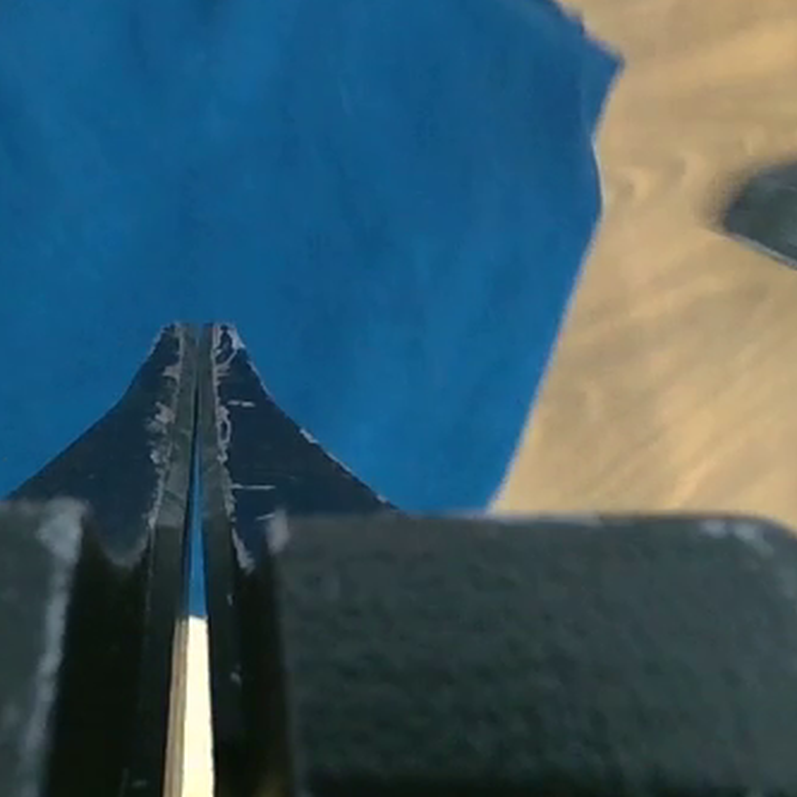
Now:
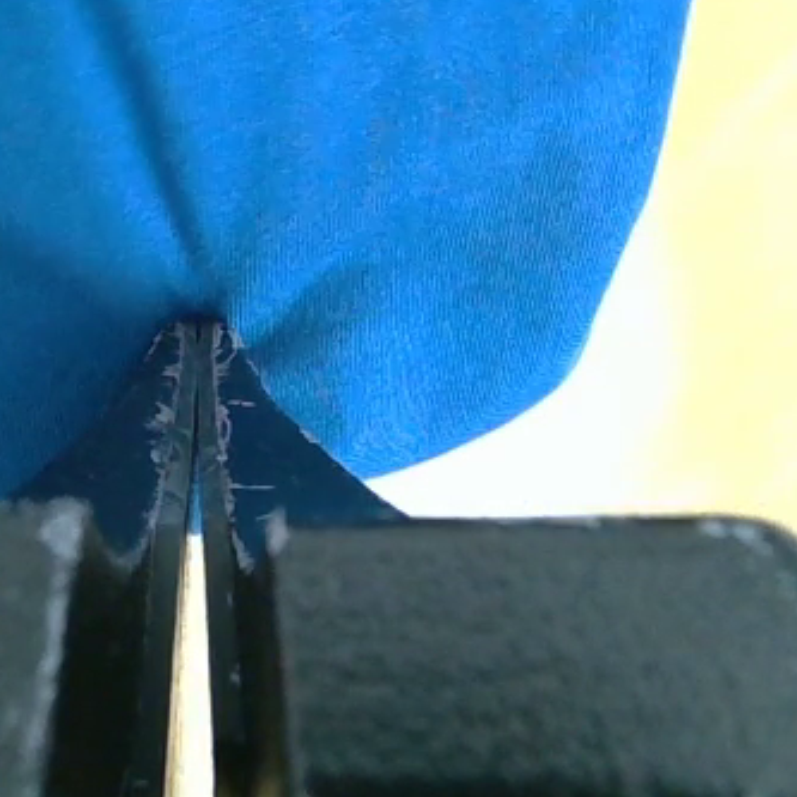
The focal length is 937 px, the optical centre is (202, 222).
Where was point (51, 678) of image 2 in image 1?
on the gripper
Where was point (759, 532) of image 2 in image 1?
on the gripper
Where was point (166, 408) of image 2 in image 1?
on the gripper
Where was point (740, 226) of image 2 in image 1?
hidden
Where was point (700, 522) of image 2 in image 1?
on the gripper
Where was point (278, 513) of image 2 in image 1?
on the gripper
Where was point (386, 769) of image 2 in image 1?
on the gripper
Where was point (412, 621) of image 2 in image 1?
on the gripper
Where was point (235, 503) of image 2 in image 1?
on the gripper
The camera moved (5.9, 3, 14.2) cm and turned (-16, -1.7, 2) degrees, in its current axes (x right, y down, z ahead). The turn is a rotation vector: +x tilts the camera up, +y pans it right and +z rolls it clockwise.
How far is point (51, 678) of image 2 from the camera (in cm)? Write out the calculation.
Match in image 1: it moves with the camera, so can't triangulate
Depth ≈ 3.2 cm
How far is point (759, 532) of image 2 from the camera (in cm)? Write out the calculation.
Match in image 1: it moves with the camera, so can't triangulate
Depth ≈ 3.4 cm
